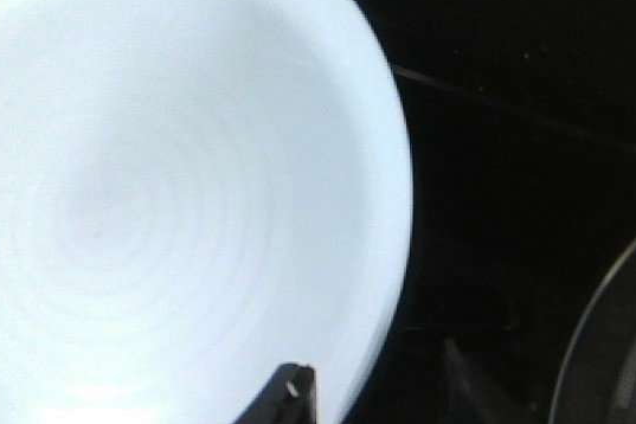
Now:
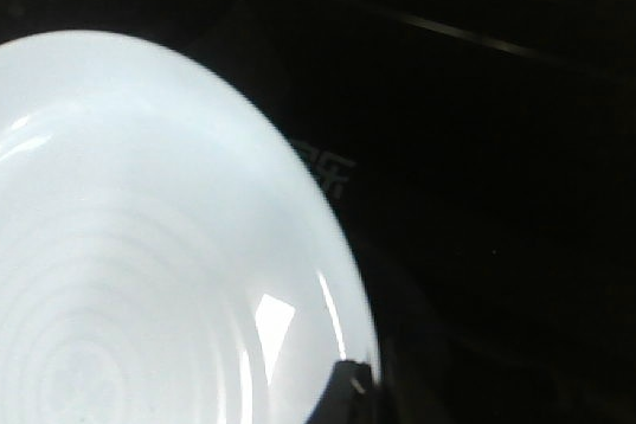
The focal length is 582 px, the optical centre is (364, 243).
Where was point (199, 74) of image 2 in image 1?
out of view
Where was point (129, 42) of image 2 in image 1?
out of view
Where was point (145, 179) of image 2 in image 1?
out of view
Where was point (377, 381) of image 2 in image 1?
on the gripper
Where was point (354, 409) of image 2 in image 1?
on the gripper
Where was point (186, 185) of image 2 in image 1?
out of view
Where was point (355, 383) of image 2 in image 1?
on the gripper
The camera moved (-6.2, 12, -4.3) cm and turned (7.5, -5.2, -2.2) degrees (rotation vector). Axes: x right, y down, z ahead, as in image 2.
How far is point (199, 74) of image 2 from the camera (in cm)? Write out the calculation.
Same point in image 1: out of view, so can't triangulate
Estimated depth ~ 13.4 cm
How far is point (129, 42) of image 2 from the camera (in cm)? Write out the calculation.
Same point in image 1: out of view, so can't triangulate
Estimated depth ~ 13.3 cm
